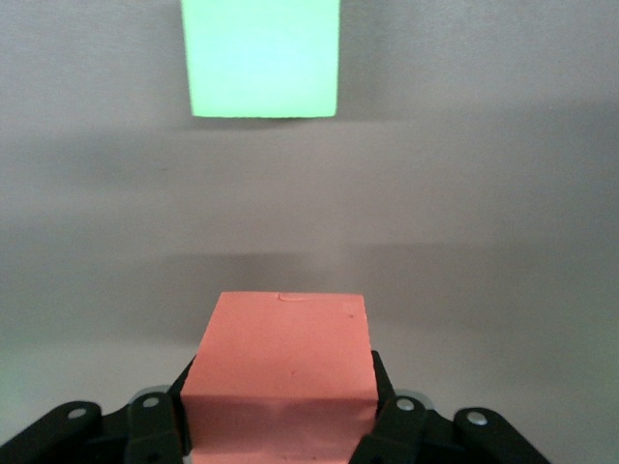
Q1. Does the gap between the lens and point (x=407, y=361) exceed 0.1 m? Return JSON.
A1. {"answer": true}

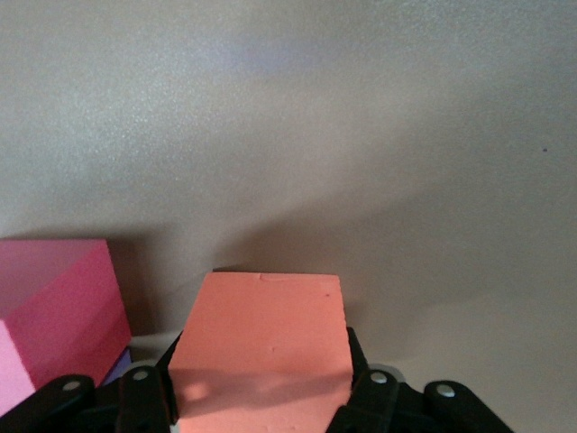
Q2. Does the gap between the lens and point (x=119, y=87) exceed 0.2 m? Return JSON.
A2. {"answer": false}

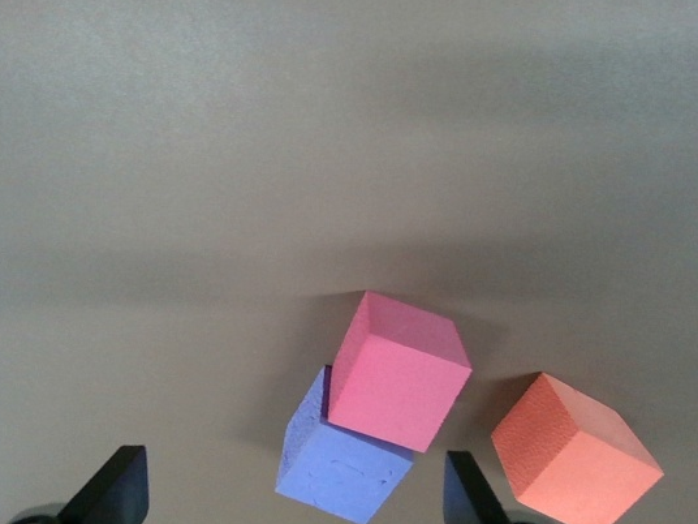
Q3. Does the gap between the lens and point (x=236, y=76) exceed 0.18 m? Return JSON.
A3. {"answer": true}

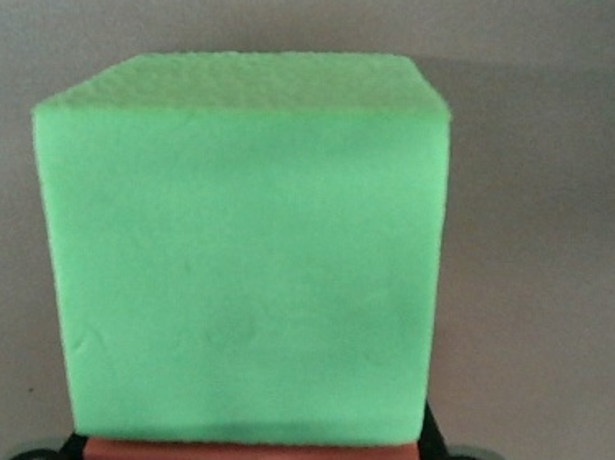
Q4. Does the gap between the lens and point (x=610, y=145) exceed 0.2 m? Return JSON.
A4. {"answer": false}

